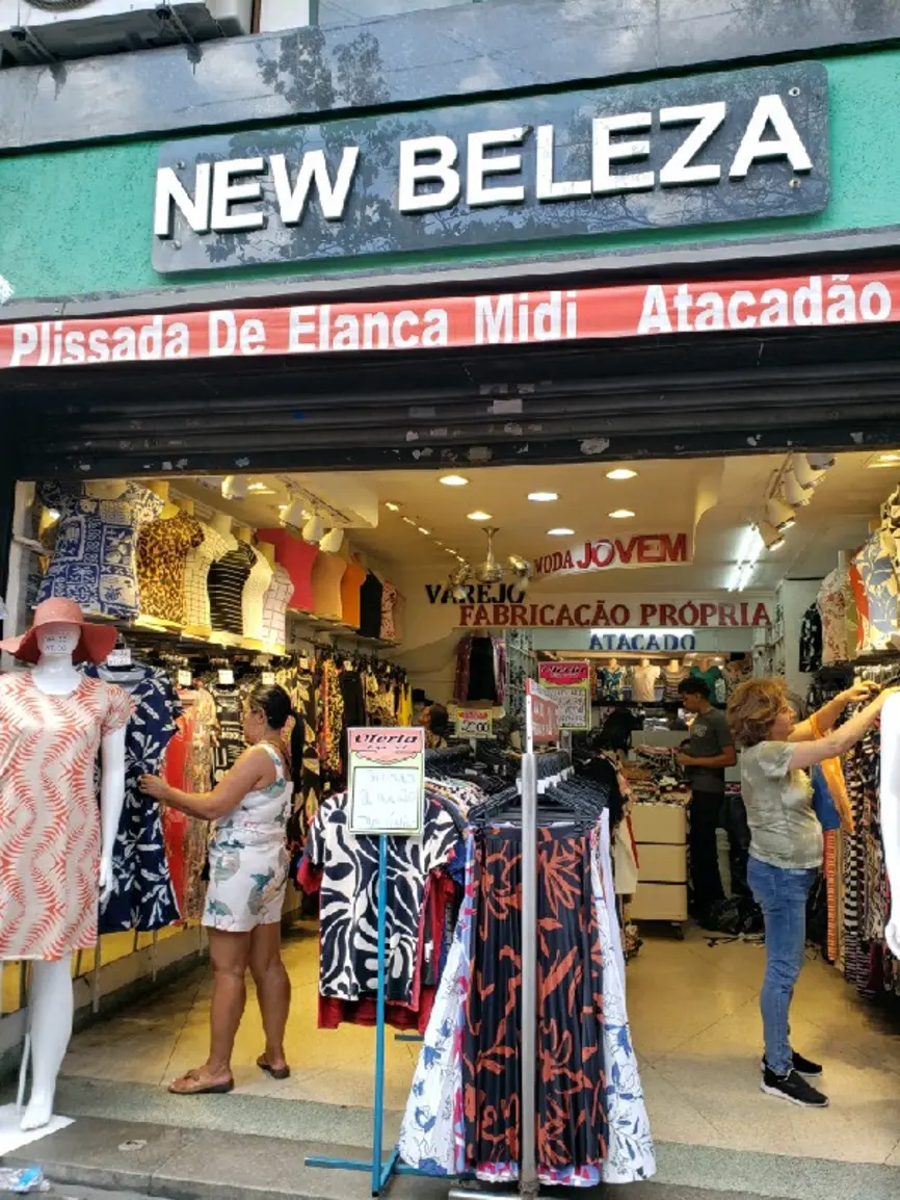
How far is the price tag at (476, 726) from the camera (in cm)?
418.1
